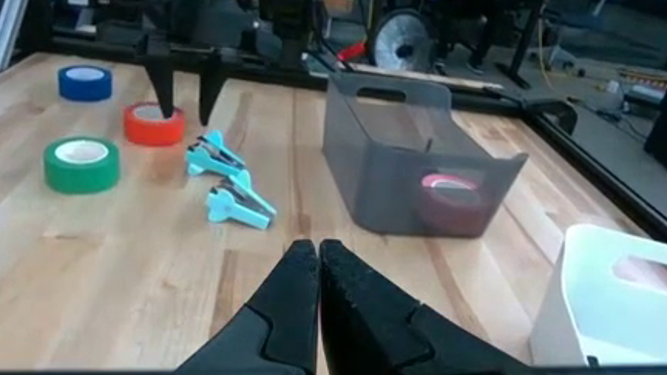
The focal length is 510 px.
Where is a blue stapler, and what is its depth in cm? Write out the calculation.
Pixel: (237, 202)
Opposite edges: (220, 221), (257, 194)
Size in pixels = √((257 - 220)² + (221 - 194)²) = 46 px
Physical size ≈ 3.8 cm
Depth = focal length · physical size / size in pixels = 510 · 3.8 / 46 = 42.1 cm
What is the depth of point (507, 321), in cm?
34.7
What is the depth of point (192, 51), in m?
0.510
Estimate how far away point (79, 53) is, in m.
0.724
